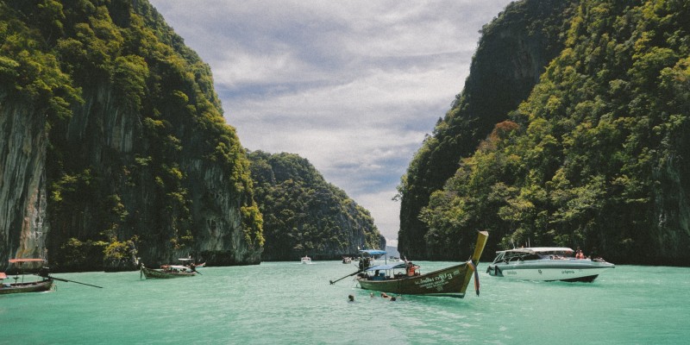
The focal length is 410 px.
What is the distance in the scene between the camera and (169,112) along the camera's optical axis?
59562mm

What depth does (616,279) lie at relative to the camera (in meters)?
25.4

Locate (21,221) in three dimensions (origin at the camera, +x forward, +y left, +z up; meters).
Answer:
(32.59, 25.76, -3.88)

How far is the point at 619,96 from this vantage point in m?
43.0

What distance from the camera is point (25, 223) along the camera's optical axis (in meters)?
33.1

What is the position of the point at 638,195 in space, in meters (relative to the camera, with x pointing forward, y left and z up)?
(36.09, -25.87, -2.01)

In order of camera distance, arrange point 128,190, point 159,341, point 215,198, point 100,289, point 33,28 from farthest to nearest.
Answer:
point 215,198 > point 128,190 > point 33,28 > point 100,289 > point 159,341

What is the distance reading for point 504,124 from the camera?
67.1 m

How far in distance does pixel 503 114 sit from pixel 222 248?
56.2 metres

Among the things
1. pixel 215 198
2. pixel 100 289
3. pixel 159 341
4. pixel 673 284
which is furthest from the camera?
pixel 215 198

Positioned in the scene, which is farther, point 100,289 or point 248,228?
point 248,228

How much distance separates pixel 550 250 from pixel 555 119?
33730 mm

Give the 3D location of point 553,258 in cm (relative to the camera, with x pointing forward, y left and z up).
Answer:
(2620, -1332, -549)

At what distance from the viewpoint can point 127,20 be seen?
5647 centimetres

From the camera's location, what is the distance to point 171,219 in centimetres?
5450

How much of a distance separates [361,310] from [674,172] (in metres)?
30.9

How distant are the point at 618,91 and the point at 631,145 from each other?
8.77 m

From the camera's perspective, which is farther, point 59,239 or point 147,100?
point 147,100

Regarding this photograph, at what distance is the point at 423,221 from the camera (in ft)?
254

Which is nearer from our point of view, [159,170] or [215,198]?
[159,170]

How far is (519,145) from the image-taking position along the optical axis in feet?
194

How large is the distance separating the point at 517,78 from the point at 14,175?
7687 cm

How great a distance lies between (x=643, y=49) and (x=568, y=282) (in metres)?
30.3
